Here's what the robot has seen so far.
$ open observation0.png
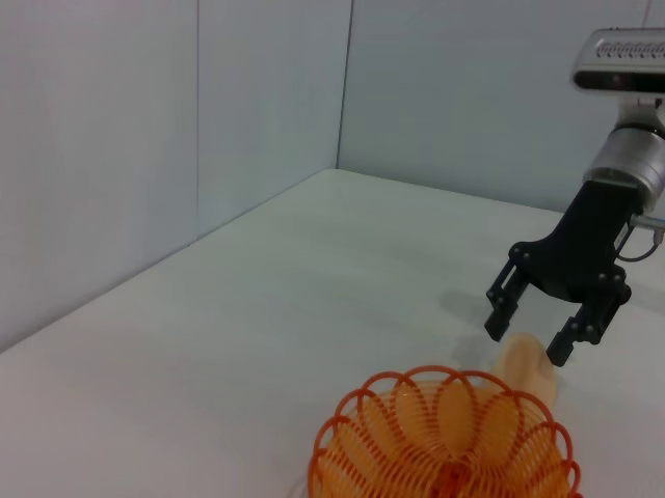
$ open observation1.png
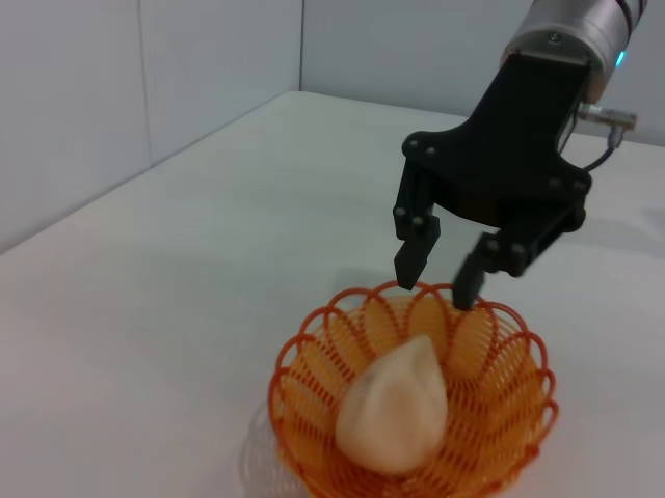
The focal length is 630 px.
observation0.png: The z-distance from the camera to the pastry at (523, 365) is 511 mm.
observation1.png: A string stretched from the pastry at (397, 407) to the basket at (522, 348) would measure 95 mm.
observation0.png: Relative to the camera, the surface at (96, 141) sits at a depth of 546 mm.
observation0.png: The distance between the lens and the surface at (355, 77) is 1022 mm.
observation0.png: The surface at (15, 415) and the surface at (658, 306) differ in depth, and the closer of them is the surface at (15, 415).
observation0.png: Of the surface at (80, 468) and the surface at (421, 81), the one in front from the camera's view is the surface at (80, 468).
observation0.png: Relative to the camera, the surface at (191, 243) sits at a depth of 724 mm.
